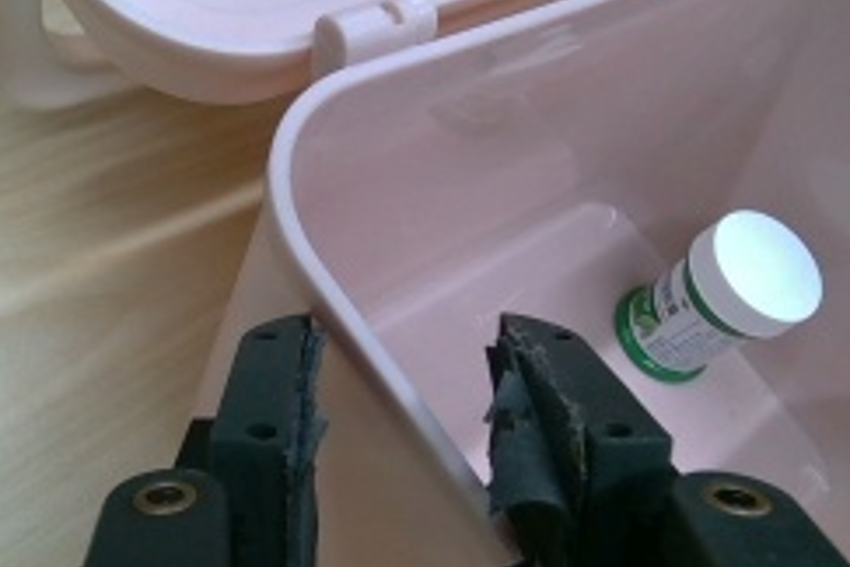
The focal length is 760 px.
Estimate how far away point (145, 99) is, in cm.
26.1
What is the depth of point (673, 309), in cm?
25.3
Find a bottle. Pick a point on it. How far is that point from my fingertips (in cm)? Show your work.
Where the fingertips would meet: at (407, 393), depth ≈ 11.4 cm
Bottle: at (736, 292), depth ≈ 22.8 cm
Forward = object depth − fingertip depth = 22.8 − 11.4 = 11.4 cm
Right of the fingertips ≈ 10.9 cm
Down from the fingertips ≈ -2.3 cm
Total distance = √(forward² + right² + down²) = √(11.4² + 10.9² + (-2.3)²) = 15.9 cm
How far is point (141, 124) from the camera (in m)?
0.26
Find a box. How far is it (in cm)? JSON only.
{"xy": [788, 78], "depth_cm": 23.7}
